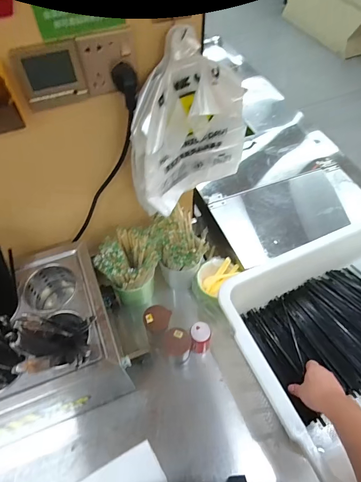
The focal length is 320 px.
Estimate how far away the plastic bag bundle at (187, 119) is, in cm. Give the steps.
Endpoints: (172, 27), (170, 213)
Actual size ~ 34.9 cm
Size in pixels = sqrt((172 - 170)**2 + (213 - 27)**2) = 186 px
Depth = focal length * actual size / size in pixels = 320 * 34.9 / 186 = 60.0 cm
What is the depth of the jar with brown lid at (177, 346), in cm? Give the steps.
Endpoints: (177, 327), (177, 365)
Actual size ~ 8.5 cm
Size in pixels = 365 - 327 = 38 px
Depth = focal length * actual size / size in pixels = 320 * 8.5 / 38 = 71.6 cm
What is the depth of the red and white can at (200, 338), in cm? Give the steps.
Endpoints: (200, 321), (200, 354)
Actual size ~ 7.6 cm
Size in pixels = 354 - 321 = 33 px
Depth = focal length * actual size / size in pixels = 320 * 7.6 / 33 = 73.7 cm
